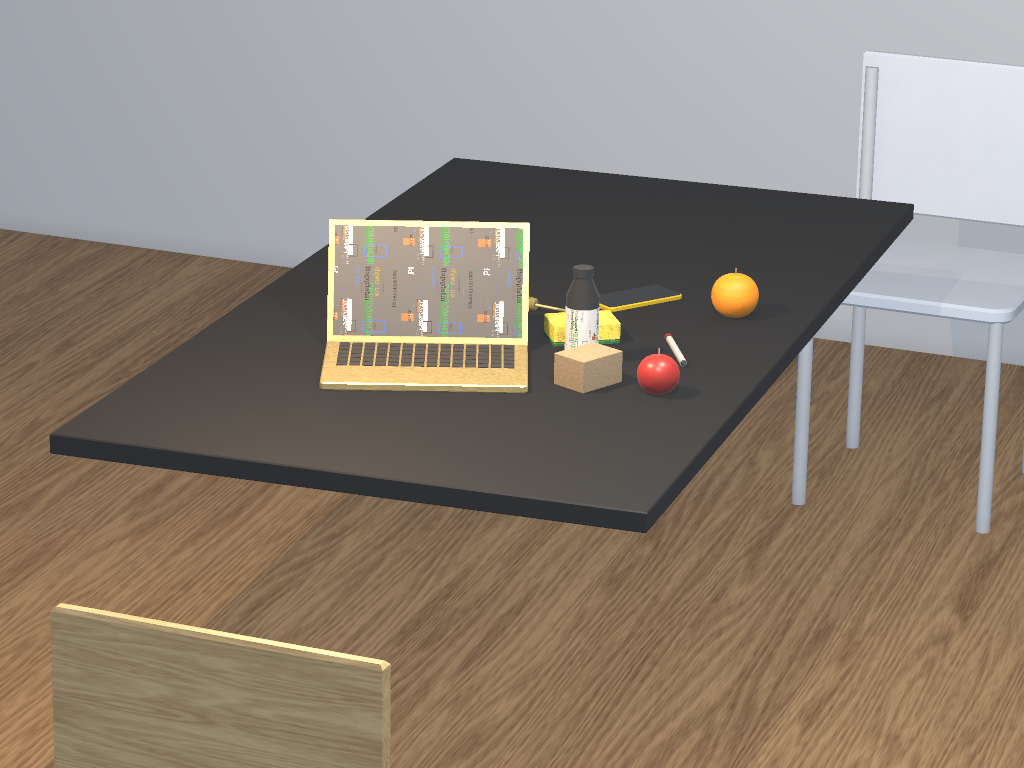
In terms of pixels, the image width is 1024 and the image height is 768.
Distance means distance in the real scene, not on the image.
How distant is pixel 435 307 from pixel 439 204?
0.831 m

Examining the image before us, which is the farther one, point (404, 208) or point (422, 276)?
point (404, 208)

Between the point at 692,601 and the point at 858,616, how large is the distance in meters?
0.309

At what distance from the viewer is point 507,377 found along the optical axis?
4.834m

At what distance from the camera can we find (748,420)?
23.420ft

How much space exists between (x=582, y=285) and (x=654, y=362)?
7.50 inches

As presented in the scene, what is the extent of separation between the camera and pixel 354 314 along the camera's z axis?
16.367ft

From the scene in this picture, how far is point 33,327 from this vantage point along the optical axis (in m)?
7.685

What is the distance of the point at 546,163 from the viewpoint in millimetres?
7853

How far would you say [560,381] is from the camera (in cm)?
483.4

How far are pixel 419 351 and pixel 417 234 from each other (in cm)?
18.6

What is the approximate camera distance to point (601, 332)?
16.492ft

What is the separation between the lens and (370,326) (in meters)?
4.988

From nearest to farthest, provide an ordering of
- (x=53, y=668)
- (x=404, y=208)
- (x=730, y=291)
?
(x=53, y=668) → (x=730, y=291) → (x=404, y=208)

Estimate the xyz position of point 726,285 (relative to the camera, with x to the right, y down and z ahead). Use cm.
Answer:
(33.4, -15.3, 514.7)

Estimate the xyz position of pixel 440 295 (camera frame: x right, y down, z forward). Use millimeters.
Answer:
(-108, -134, 4991)

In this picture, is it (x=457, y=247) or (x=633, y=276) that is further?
(x=633, y=276)
